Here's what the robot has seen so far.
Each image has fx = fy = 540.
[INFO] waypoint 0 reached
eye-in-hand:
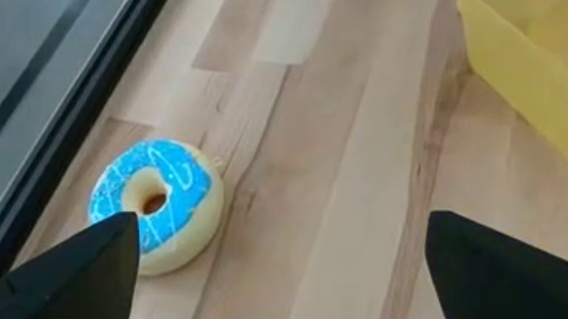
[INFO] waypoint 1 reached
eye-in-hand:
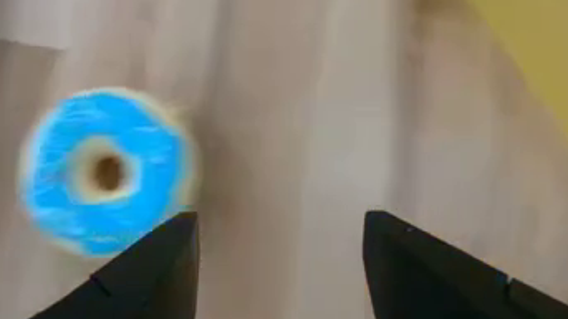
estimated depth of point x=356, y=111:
28.2 cm
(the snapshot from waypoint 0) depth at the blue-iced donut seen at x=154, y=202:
32.0 cm
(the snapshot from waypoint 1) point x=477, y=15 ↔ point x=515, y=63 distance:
3.2 cm
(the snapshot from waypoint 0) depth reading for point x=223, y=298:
29.4 cm
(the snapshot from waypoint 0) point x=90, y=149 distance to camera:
36.7 cm
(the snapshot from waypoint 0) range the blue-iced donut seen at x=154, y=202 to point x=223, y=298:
7.2 cm
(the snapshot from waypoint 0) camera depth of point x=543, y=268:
8.3 cm
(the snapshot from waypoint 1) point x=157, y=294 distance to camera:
6.9 cm
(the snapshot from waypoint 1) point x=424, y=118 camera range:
28.5 cm
